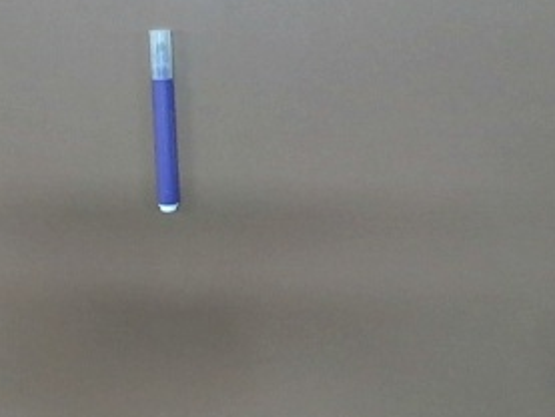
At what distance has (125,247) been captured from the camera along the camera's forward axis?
580mm

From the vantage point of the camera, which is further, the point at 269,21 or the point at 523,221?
the point at 523,221

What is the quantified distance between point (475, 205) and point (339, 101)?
0.125m

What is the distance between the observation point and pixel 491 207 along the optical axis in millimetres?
590

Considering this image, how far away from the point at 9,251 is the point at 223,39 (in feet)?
0.749

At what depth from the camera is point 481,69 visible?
0.566 m

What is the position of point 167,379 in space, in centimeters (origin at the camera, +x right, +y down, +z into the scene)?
(-8.7, 13.2, 60.6)

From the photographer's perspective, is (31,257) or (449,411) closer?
(31,257)

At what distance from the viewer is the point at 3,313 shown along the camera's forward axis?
0.586 metres

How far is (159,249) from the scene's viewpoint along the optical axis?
22.92 inches

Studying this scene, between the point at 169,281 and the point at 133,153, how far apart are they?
10.1 cm

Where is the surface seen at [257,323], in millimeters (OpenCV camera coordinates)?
(-17, 87, 600)

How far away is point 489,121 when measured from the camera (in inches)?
22.64

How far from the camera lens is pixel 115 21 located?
542mm

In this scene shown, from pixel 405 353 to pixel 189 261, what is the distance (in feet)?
0.580

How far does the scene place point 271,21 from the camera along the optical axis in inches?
21.64

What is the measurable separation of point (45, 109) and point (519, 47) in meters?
0.342

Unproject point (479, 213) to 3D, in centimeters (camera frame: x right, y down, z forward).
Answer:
(14.4, 0.2, 59.0)

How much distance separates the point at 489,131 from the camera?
22.71 inches

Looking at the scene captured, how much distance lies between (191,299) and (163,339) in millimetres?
39

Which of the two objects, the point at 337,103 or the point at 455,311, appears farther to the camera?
the point at 455,311
